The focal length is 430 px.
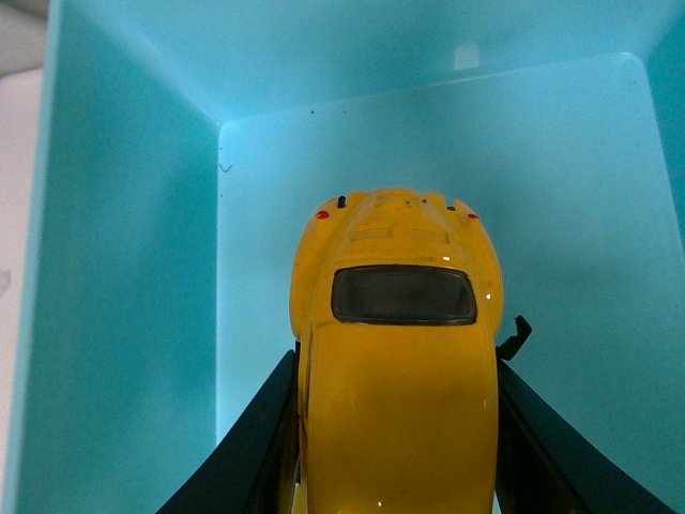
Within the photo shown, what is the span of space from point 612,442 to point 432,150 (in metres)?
0.152

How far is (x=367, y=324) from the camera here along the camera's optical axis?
0.075 meters

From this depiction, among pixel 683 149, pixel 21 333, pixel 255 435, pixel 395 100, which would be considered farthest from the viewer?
pixel 395 100

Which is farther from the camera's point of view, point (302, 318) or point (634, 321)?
point (634, 321)

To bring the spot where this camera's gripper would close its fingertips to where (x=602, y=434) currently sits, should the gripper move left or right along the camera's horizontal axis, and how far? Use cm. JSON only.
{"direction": "right", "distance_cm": 9.9}

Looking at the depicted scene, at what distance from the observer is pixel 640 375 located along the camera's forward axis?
17.5 centimetres

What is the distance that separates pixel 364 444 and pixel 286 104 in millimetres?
192

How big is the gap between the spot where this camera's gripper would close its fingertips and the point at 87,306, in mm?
106

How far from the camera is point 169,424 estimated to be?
183 millimetres

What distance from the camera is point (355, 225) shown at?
0.087 metres

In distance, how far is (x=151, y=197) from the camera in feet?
0.608

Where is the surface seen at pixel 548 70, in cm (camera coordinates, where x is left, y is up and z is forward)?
(-9.9, 9.2, 20.3)

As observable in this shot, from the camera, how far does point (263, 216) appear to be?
0.230 meters

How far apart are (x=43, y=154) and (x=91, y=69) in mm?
44

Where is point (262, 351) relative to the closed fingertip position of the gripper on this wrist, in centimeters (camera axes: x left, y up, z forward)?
(4.9, -2.3, 11.5)

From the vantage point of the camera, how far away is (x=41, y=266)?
0.129 meters

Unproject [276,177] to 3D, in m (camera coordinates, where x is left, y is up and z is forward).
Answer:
(0.035, 0.047, 0.232)

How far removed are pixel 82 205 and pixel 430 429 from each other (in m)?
0.139

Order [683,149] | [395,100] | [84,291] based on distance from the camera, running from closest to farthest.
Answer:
1. [84,291]
2. [683,149]
3. [395,100]

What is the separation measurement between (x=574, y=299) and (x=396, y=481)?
15.1 cm

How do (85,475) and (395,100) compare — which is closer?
(85,475)

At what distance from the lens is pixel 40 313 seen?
0.128 meters

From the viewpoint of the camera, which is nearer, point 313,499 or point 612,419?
point 313,499

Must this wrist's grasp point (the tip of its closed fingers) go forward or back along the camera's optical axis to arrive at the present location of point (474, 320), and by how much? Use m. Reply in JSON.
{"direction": "back", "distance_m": 0.024}

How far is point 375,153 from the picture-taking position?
0.724 feet

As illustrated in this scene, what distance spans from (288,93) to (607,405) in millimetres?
202

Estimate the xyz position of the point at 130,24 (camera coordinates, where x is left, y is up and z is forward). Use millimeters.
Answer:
(81, 91, 162)
